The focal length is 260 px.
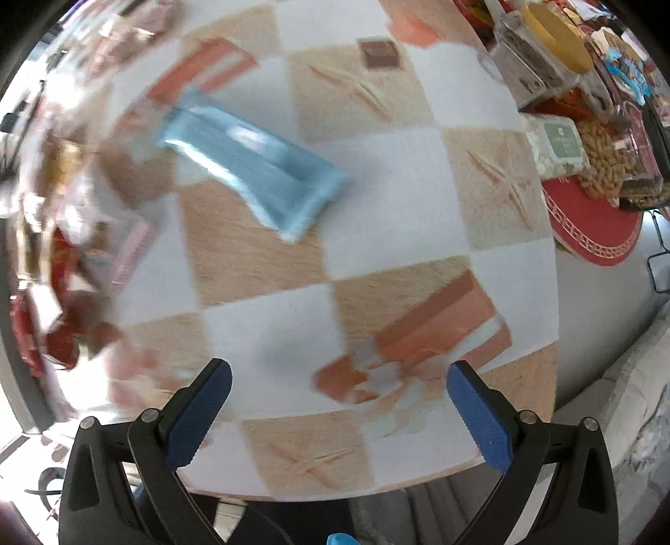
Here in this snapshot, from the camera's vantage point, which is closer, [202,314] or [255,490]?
[202,314]

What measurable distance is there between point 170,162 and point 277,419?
194 mm

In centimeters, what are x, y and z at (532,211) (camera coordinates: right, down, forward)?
(13.6, -5.2, 13.7)

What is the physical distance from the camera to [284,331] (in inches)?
5.97

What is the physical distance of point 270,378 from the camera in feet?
0.511

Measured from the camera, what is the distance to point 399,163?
0.439 ft

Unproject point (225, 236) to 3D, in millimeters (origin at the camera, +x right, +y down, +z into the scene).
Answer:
(-69, -30, 145)

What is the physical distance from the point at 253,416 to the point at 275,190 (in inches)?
5.87

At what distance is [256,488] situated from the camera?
17.4 centimetres

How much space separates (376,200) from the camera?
0.452 feet

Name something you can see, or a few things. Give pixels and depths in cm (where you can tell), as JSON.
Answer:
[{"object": "blue packet", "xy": [256, 168]}, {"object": "table", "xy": [377, 210], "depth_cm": 13.9}]

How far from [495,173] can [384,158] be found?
7.6 centimetres

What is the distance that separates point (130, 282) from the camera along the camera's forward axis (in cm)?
15.2

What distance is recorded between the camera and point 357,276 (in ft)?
0.476

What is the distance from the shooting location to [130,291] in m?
0.152

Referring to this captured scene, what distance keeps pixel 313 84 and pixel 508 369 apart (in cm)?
23.9

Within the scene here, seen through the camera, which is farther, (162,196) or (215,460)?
(215,460)

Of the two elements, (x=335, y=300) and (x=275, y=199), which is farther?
(x=335, y=300)
